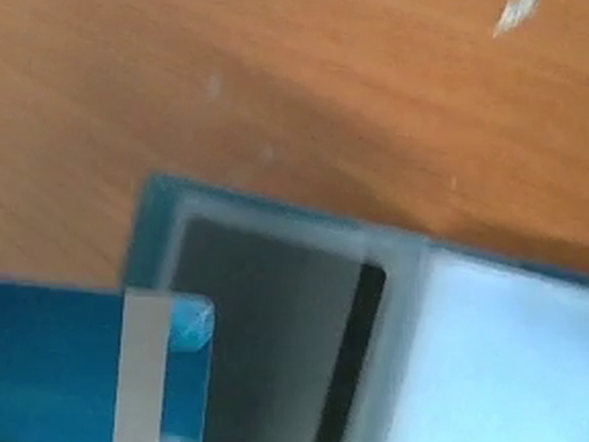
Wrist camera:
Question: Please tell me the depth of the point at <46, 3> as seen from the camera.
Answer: 0.299 metres

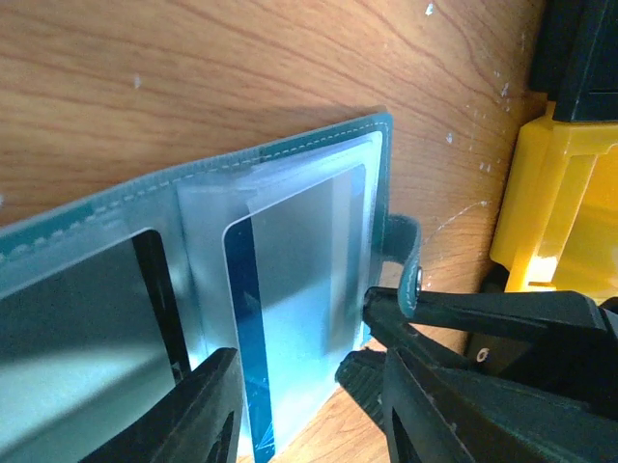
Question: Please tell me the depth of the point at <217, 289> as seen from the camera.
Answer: 0.085 metres

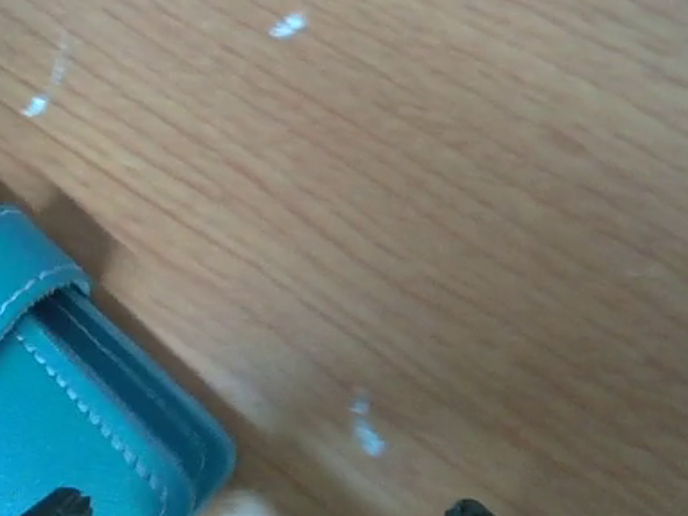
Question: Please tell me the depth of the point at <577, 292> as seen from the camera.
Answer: 0.107 metres

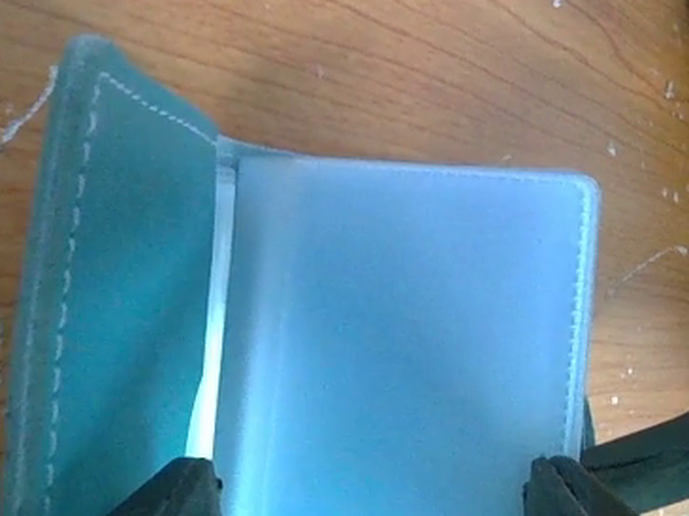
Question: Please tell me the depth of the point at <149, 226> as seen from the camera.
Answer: 0.098 metres

